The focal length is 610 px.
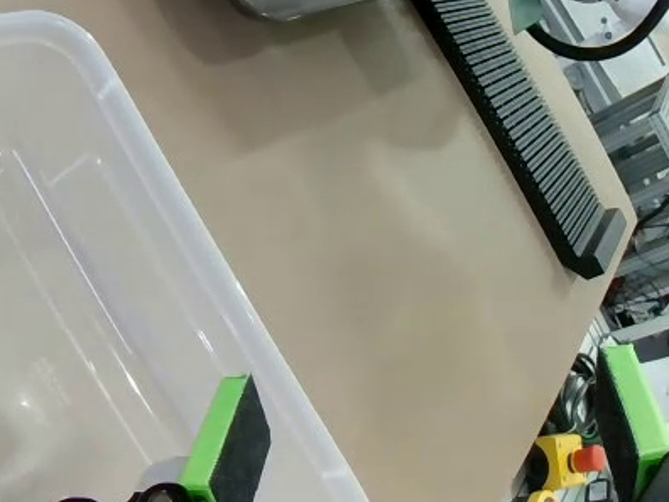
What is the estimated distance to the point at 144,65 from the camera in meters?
0.421

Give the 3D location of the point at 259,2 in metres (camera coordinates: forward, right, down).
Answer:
(0.450, -0.061, -0.193)

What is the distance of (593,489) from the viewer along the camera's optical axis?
89.1cm

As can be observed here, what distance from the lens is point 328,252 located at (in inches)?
19.39

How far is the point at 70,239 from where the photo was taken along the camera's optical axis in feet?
1.124

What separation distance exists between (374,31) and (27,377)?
0.515m

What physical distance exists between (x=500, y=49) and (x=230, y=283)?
0.677 meters

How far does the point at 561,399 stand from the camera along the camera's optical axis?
34.19 inches

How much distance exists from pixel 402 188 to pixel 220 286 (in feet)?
1.082

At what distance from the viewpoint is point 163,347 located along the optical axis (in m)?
0.346

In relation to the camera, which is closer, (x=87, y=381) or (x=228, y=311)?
(x=228, y=311)

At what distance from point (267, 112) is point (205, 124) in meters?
0.068

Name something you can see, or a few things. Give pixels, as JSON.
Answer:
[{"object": "clear box", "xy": [31, 296]}]

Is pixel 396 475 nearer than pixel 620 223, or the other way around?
pixel 396 475

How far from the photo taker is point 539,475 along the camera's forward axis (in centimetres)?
77.8

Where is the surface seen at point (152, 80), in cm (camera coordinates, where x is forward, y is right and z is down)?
(42.2, -13.4, -12.2)

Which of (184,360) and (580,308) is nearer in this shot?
(184,360)

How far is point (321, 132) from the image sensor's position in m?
0.536
